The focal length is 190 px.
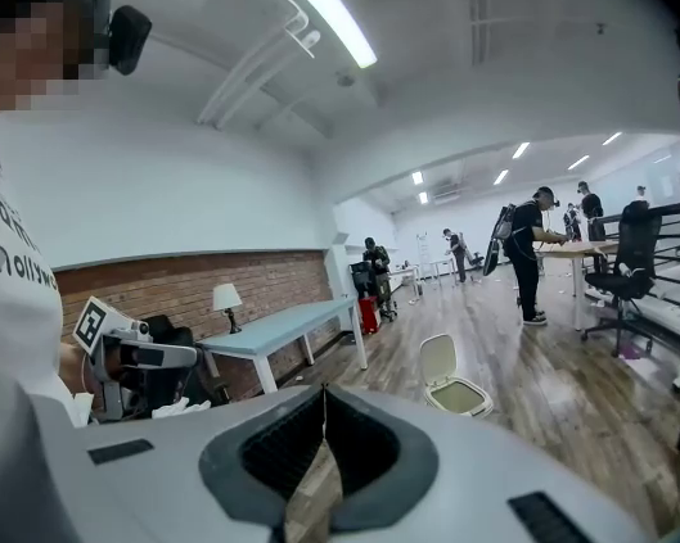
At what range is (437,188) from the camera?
19.350 ft

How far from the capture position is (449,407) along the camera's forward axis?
2.192 feet

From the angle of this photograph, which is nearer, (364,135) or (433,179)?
(364,135)

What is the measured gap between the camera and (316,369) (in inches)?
79.36

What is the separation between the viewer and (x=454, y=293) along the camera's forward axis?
4.17m

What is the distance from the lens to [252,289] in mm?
1769

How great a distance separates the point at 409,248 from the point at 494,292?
3.38 meters

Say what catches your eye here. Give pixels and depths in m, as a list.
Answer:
- bin (453,396): 0.721 m

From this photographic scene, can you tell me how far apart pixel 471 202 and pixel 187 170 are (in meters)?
7.10

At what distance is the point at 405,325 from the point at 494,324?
49.09 inches

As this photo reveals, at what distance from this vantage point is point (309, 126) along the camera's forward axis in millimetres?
2432

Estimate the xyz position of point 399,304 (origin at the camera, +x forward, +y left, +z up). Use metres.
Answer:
(4.299, -1.348, -0.745)

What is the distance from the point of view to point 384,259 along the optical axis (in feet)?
11.17

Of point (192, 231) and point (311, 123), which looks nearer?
point (192, 231)

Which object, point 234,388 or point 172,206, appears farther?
point 234,388

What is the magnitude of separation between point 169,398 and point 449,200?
7.27 meters

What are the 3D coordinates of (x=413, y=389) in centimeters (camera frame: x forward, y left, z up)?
(131.6, -58.6, -90.7)

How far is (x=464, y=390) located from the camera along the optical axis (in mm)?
716
